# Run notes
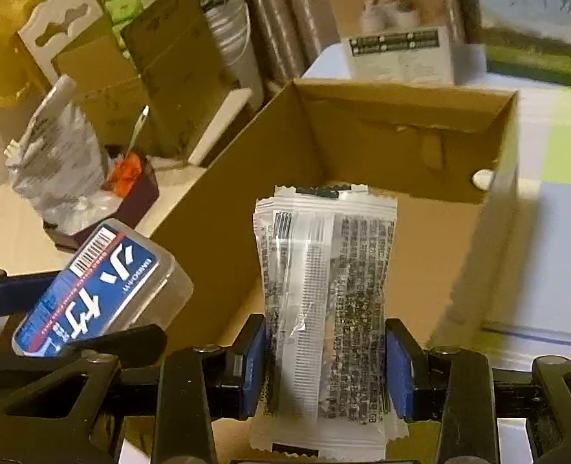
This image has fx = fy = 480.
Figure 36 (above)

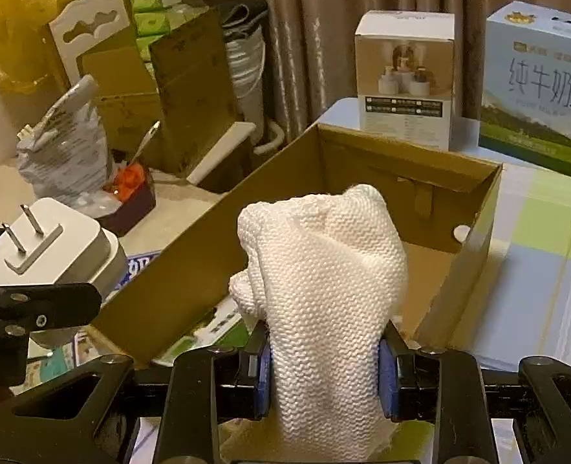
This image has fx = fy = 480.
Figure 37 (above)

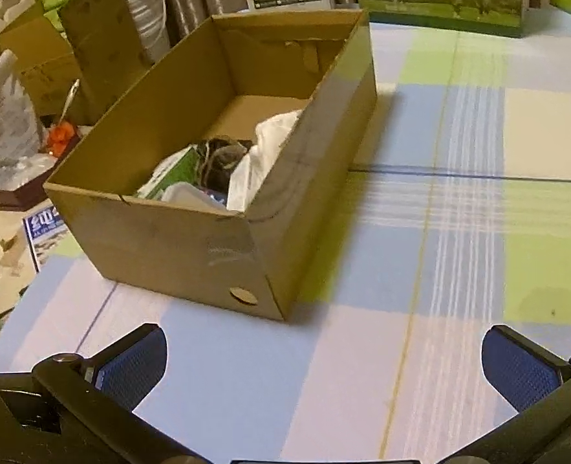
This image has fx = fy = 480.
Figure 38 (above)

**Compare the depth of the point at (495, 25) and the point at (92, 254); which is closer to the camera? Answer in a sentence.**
The point at (92, 254) is the nearer one.

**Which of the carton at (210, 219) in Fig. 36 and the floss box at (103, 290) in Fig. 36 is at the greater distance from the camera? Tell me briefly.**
The carton, by depth.

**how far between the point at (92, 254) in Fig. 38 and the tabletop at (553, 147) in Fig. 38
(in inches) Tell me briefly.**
19.8 in or so.

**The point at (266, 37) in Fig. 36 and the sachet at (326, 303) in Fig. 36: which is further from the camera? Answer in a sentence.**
That would be the point at (266, 37) in Fig. 36.

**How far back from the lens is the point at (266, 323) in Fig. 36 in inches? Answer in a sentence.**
The depth is 5.2 in.

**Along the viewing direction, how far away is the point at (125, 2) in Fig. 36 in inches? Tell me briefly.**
49.8 in.

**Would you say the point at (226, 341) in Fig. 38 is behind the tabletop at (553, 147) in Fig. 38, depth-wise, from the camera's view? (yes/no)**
No.

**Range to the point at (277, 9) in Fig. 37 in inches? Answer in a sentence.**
The point at (277, 9) in Fig. 37 sits about 63.2 in away.

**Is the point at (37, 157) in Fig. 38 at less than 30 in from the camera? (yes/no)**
No.

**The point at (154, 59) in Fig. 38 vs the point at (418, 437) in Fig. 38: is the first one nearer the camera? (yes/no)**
No.

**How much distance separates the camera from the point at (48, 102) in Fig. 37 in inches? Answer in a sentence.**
The camera is 56.4 in from the point at (48, 102) in Fig. 37.

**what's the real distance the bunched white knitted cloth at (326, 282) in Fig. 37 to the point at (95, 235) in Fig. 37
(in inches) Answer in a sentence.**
I'd say 5.1 in.

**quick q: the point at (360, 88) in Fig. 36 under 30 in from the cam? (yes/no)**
Yes.

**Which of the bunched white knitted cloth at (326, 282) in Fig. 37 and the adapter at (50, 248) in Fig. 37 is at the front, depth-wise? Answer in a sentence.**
The bunched white knitted cloth is nearer.

